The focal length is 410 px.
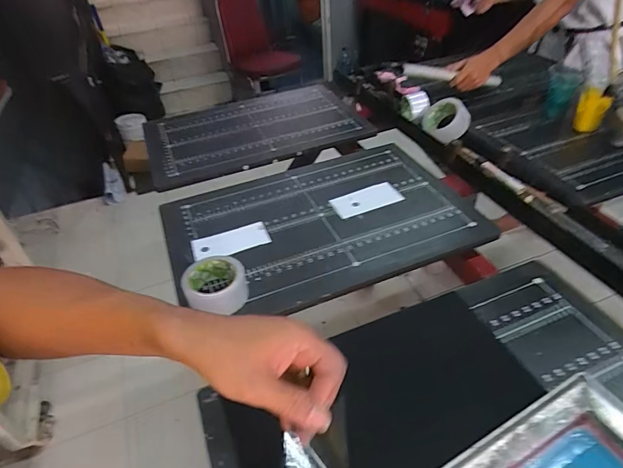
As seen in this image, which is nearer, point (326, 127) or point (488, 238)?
point (488, 238)

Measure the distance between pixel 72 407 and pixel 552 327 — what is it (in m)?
1.684

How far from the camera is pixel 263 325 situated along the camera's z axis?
298mm

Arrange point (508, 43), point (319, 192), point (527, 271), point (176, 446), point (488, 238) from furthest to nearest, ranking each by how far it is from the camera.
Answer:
1. point (176, 446)
2. point (508, 43)
3. point (319, 192)
4. point (488, 238)
5. point (527, 271)

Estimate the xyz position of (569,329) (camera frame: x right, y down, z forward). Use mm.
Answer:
(380, 141, 602)

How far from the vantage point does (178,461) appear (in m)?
1.347

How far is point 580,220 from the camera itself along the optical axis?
779 mm

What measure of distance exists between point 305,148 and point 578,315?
0.740 metres

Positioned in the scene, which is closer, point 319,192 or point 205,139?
point 319,192

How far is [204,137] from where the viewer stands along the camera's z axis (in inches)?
47.48

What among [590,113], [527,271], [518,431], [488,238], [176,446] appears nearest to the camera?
[518,431]

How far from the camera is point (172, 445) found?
1.387 meters

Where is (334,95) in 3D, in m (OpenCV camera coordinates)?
(0.075, -0.451, 1.330)

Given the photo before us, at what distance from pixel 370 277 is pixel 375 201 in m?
0.223

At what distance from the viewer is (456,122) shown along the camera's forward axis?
0.998 meters

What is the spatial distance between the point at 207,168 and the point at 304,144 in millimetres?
269

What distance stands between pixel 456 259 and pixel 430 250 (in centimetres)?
6.6

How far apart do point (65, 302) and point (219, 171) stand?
771 millimetres

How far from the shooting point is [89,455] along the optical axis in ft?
4.612

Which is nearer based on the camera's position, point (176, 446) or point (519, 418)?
point (519, 418)

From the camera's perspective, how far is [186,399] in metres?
1.486

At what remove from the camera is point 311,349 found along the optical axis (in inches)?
11.67

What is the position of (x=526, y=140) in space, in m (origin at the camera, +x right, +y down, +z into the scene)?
(0.595, -0.259, 1.129)
